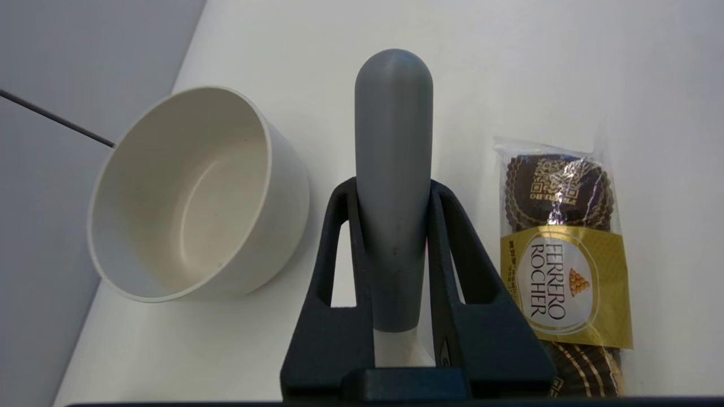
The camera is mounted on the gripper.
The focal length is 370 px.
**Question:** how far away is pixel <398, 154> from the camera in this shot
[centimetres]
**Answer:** 10.5 cm, roughly.

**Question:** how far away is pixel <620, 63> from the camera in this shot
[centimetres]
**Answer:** 18.5 cm, roughly.

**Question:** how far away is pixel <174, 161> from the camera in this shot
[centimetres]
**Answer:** 23.7 cm, roughly.

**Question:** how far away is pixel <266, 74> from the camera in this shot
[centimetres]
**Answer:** 27.2 cm, roughly.

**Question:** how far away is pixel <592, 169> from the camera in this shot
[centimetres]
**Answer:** 15.0 cm, roughly.

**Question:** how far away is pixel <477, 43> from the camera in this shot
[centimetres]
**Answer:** 21.8 cm, roughly.

